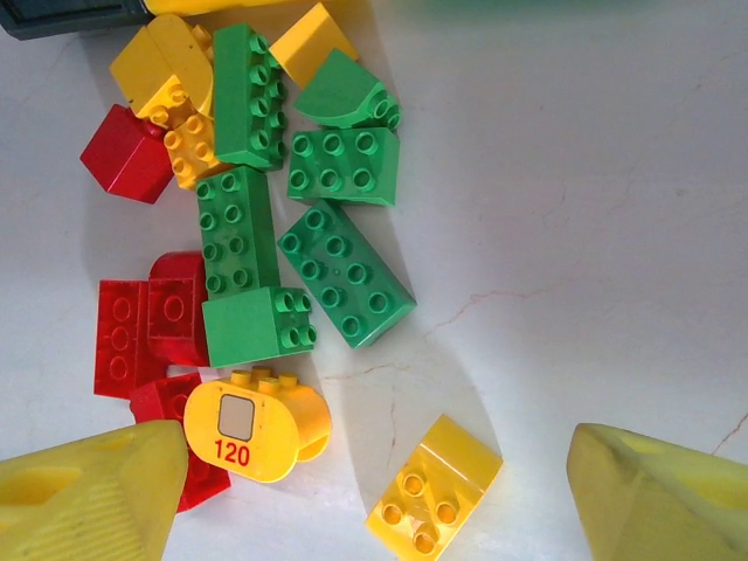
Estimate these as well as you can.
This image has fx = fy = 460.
How far forward is the lone yellow lego, measured from the fingertips along where the gripper points, in meters? about 0.06 m
Estimate the sideways and vertical offset of the lone yellow lego from the gripper's line of sight. Measure in meters. right by 0.02 m, down by 0.08 m
